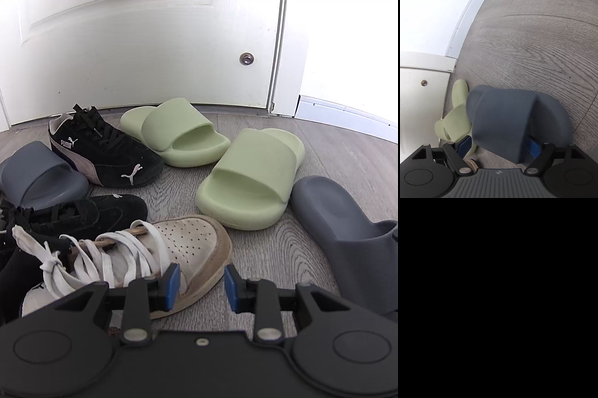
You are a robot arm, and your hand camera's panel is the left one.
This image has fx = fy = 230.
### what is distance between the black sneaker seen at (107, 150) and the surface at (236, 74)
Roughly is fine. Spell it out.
three hundred forty-three millimetres

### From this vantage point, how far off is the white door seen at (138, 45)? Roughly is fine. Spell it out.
four hundred thirteen millimetres

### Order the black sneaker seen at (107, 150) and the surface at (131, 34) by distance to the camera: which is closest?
the black sneaker seen at (107, 150)

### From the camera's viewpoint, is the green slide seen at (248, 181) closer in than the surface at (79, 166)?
yep

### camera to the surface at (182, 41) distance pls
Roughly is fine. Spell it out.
four hundred ten millimetres

